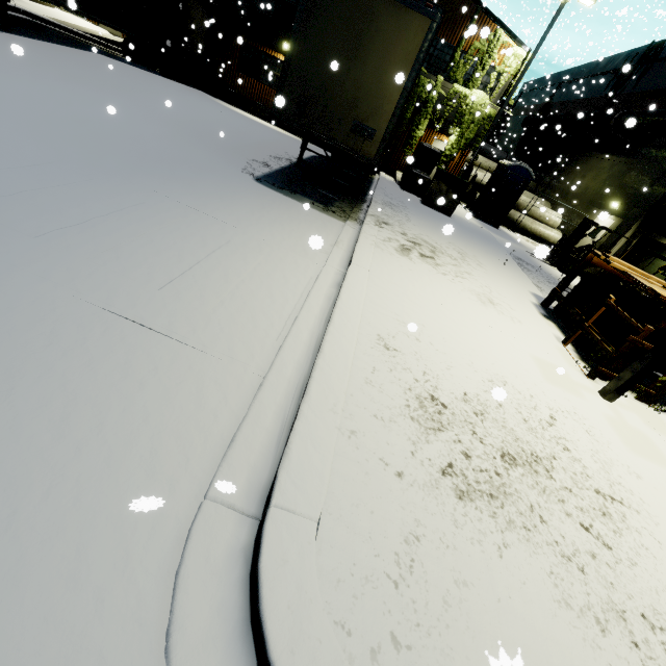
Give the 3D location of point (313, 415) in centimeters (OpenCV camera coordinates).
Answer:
(-16, 68, 274)

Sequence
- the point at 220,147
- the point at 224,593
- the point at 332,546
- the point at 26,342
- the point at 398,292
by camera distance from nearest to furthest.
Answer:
the point at 224,593 < the point at 332,546 < the point at 26,342 < the point at 398,292 < the point at 220,147

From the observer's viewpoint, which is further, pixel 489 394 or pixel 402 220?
pixel 402 220

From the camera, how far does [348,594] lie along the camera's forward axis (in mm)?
1873

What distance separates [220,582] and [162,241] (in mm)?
4038

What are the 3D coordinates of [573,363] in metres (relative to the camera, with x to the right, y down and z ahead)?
(4.36, 0.56, 6.03)

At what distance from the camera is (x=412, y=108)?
19219 millimetres

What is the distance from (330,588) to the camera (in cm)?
186

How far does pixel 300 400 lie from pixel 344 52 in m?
7.19

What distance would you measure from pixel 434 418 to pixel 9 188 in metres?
5.66

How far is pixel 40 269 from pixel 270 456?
2.93m

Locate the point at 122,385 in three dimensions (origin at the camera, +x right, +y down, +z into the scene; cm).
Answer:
(-167, 42, 263)

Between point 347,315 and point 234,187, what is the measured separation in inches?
189

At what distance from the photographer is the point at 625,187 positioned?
55.0ft

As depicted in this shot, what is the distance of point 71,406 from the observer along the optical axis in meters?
2.36

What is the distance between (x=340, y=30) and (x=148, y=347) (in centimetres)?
720

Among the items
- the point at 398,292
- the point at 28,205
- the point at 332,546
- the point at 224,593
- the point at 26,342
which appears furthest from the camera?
the point at 398,292

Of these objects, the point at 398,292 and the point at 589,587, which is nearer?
the point at 589,587

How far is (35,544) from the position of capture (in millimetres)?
1756

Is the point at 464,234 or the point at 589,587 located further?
the point at 464,234

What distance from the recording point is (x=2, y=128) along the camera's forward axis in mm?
5246

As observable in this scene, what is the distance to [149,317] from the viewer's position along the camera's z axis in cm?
329

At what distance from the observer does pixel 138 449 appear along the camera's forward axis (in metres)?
2.32
